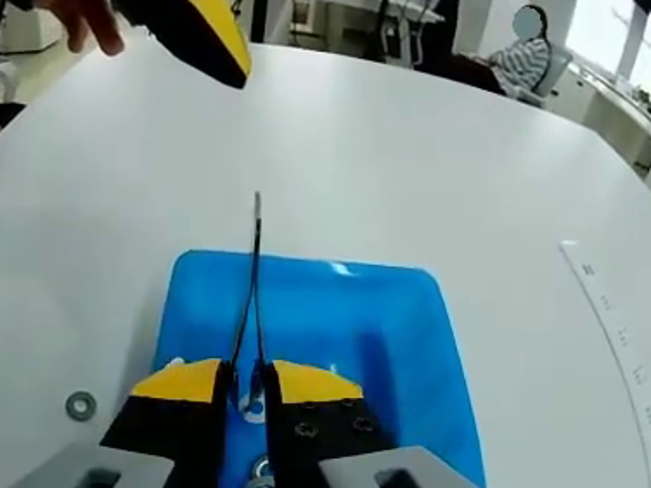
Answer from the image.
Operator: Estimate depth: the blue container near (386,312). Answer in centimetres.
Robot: 18.9
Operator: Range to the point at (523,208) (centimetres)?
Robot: 35.8
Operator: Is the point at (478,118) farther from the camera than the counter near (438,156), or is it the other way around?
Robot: point at (478,118)
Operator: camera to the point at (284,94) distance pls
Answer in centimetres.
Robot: 41.2
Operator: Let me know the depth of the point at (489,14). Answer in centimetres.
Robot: 335.9
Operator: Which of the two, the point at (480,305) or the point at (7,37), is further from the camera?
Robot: point at (7,37)
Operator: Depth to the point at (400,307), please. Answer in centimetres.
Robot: 18.3
